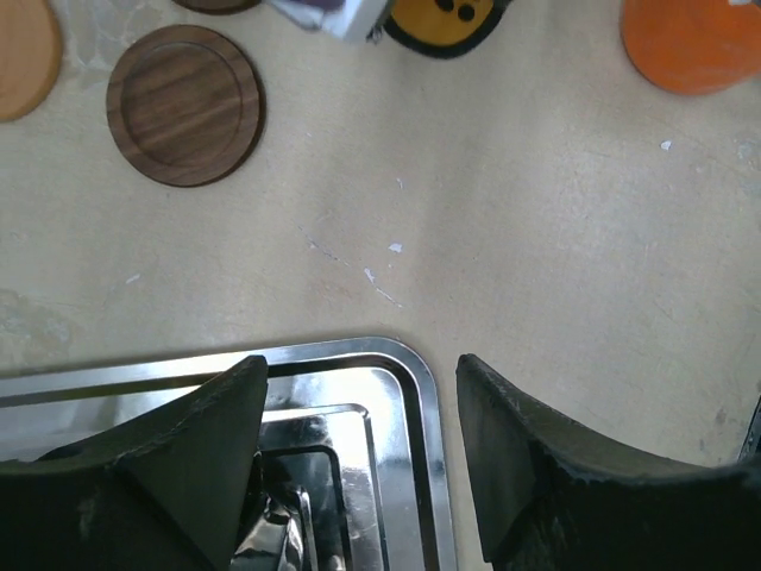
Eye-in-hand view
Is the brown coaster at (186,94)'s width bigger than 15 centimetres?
No.
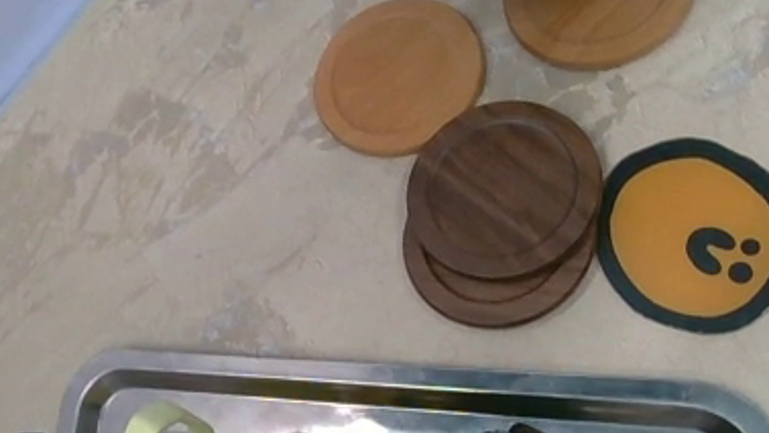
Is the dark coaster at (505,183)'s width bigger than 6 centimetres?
Yes.
